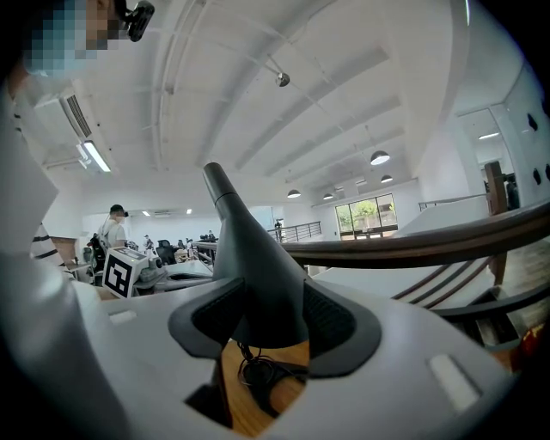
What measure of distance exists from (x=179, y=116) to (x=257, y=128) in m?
2.092

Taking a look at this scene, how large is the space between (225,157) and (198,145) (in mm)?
1142

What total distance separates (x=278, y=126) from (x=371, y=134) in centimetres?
328.4

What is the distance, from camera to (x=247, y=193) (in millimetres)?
5374

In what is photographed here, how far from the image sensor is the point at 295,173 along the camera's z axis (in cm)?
601.8

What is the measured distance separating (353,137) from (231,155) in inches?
172.22

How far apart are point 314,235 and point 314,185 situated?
272.7 centimetres

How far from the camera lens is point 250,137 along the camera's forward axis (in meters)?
3.652

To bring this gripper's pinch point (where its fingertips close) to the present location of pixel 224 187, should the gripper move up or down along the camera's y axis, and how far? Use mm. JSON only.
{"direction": "up", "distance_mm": 93}

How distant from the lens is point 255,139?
12.598 ft

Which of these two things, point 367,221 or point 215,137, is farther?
point 367,221

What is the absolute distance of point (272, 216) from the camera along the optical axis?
6141mm

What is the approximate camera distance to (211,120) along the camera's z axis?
2649 mm

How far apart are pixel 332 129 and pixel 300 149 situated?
1.377 metres

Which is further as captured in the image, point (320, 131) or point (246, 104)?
point (320, 131)

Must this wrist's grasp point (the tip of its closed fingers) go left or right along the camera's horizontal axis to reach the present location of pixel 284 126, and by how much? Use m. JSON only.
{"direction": "right", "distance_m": 0.316}

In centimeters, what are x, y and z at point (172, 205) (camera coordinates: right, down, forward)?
(-367.4, -39.0, 404.5)

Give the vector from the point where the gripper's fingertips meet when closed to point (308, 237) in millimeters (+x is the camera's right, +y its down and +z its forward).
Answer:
(1800, 1025, 6331)

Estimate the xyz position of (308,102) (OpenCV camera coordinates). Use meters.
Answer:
(0.883, -2.790, 2.514)

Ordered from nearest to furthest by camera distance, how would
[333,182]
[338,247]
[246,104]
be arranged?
[338,247] < [246,104] < [333,182]

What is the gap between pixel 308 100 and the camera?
8.137 ft

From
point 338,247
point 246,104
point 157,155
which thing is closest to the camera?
point 338,247

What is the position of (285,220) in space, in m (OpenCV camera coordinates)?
(0.608, 0.186, 6.111)

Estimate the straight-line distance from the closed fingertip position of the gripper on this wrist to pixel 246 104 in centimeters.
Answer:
353.9

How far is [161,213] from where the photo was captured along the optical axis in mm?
4715

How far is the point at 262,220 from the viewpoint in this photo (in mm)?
5981

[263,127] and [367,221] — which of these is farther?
[367,221]
